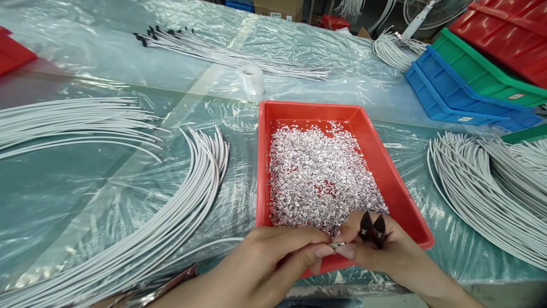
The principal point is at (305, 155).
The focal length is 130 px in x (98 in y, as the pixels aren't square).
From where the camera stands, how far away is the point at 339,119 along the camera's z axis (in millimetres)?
368

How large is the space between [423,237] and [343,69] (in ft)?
2.242

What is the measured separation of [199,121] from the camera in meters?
0.300

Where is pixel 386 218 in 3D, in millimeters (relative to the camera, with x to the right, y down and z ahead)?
(86, 90, 143)

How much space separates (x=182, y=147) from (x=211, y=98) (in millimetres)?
188

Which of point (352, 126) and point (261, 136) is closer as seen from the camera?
point (261, 136)

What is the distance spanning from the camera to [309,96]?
40.9 cm

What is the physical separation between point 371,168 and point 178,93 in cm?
52.1

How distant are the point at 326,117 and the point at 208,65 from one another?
16.41 inches

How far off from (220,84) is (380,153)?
473mm

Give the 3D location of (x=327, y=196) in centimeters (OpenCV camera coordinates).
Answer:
(4.2, 10.4, 25.4)

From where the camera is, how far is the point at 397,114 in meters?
0.440

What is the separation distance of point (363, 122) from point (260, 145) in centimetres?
24.9

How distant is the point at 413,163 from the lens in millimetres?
337

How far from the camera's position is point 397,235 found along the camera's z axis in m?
0.135

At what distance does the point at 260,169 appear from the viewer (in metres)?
0.205

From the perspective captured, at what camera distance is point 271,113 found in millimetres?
313

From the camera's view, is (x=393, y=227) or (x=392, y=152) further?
(x=392, y=152)

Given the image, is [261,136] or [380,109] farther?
[380,109]

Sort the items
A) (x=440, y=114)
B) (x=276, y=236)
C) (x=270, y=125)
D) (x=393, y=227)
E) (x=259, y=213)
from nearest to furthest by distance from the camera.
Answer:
(x=276, y=236) → (x=393, y=227) → (x=259, y=213) → (x=270, y=125) → (x=440, y=114)

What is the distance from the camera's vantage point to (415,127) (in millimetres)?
414

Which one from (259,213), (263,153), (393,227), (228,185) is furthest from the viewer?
(228,185)

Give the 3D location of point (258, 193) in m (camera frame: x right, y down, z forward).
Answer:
(-0.066, 0.071, 0.188)
